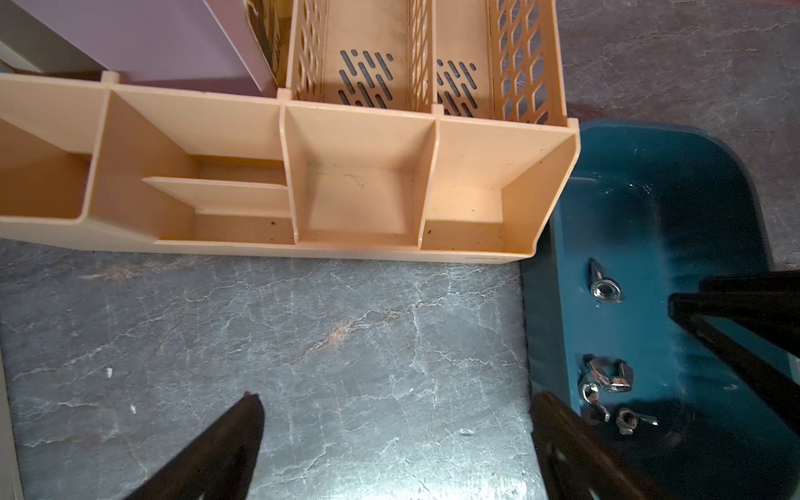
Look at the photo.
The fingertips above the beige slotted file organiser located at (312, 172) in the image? no
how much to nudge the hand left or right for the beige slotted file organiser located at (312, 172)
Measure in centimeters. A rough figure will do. 6 left
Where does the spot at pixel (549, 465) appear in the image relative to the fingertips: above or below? below
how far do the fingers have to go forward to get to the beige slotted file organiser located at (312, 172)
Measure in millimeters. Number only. 139
